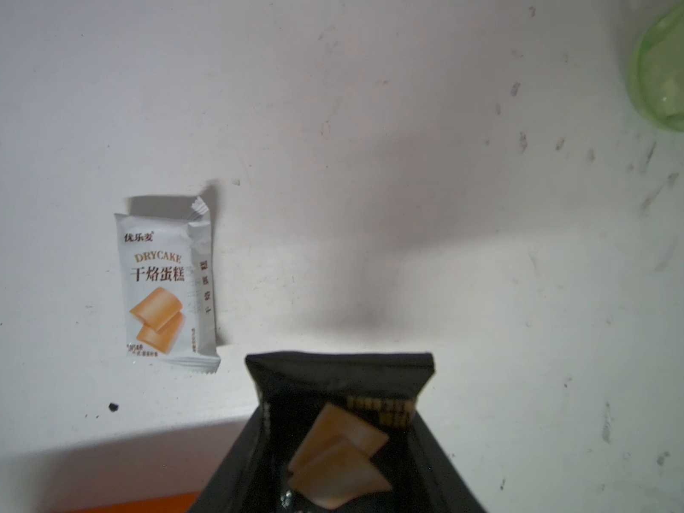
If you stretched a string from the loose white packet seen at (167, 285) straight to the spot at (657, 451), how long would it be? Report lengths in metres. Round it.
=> 0.27
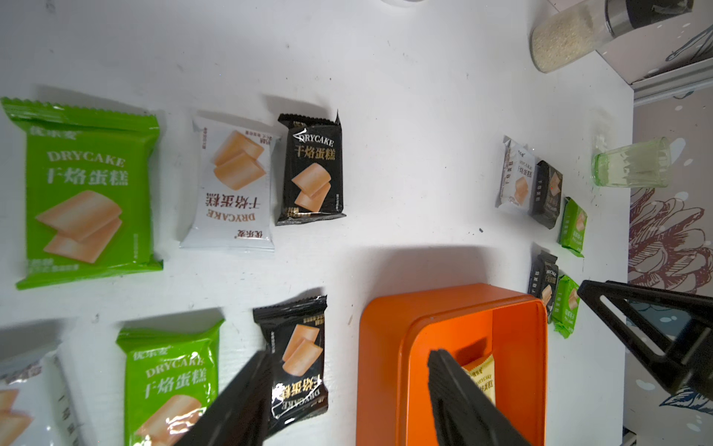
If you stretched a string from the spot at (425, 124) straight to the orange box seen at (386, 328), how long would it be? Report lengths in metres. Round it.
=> 0.19
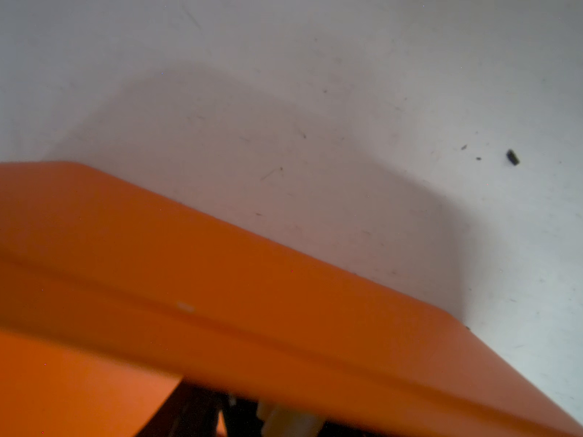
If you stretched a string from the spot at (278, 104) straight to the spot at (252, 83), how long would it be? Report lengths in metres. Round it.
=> 0.01
